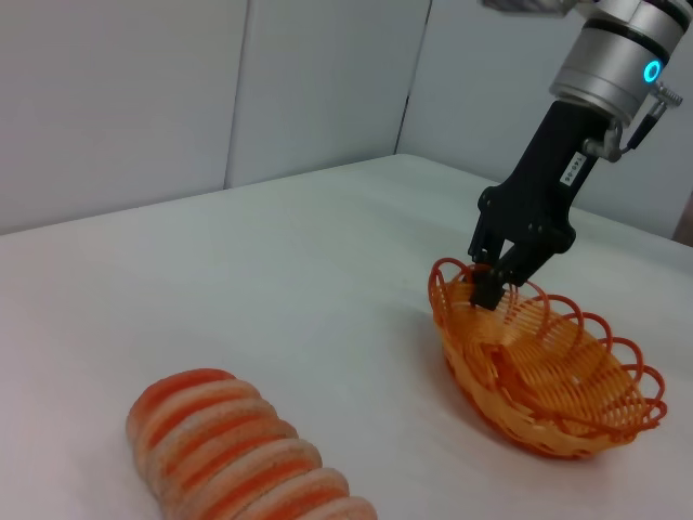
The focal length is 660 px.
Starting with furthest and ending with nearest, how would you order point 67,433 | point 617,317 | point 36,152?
point 617,317 → point 36,152 → point 67,433

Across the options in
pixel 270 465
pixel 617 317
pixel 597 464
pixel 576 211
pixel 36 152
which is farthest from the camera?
pixel 576 211

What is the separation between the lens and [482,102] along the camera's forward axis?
0.865m

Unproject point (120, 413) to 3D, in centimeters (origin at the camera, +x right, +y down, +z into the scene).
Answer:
(-10.4, 7.2, 31.8)

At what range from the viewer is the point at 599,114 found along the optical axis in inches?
15.01

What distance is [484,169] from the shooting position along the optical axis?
2.907 feet

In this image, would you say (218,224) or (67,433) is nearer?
(67,433)

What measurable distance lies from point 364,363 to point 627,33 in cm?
24.3

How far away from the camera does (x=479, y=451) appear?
0.350 m

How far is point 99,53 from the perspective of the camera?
46.6 cm

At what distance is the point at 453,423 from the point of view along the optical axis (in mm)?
368

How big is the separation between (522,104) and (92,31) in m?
0.556

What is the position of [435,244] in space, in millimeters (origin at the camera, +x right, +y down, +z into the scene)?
(91, -18, 624)

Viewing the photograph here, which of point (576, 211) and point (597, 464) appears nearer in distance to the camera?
point (597, 464)

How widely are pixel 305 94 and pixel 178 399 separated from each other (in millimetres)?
490

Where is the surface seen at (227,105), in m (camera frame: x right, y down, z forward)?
(-0.101, -0.143, 0.600)

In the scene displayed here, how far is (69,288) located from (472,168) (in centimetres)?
61.2

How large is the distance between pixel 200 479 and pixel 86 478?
67 millimetres

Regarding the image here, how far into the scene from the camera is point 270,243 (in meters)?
0.544

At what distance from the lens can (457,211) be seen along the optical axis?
73.5cm

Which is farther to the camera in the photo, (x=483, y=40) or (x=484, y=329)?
(x=483, y=40)

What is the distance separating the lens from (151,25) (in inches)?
19.45

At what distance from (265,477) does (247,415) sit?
35 millimetres
